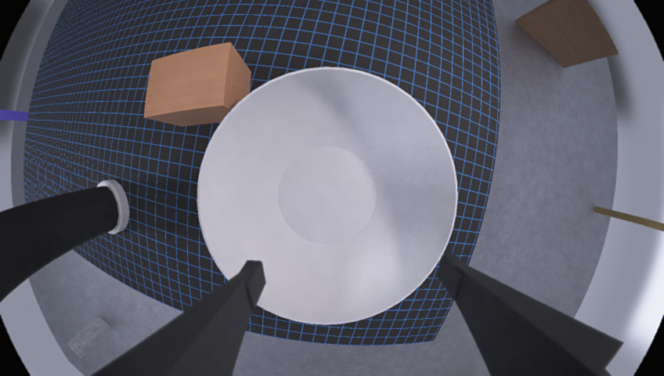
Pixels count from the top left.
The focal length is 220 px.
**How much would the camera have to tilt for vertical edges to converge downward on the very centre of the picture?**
~8°

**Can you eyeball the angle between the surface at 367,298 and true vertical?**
~19°

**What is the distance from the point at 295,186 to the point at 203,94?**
~148 mm

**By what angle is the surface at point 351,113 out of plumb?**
~55°

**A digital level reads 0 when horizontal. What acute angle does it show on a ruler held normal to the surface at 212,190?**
~17°

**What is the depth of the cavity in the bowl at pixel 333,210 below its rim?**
~75 mm

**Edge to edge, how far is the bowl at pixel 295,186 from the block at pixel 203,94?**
~9 mm

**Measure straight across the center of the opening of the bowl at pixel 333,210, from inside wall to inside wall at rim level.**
~255 mm

